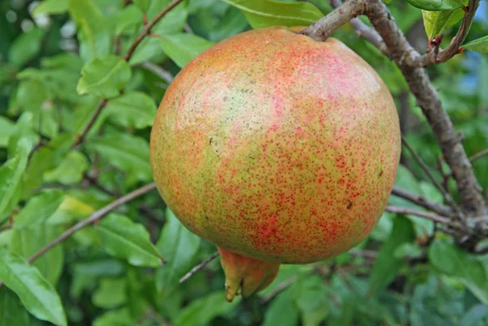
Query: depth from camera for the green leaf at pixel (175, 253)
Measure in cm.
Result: 39.3
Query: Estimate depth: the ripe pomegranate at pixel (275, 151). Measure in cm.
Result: 28.3
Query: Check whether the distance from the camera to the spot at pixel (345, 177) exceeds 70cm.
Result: No.
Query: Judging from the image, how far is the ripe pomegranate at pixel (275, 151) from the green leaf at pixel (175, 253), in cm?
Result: 12.7
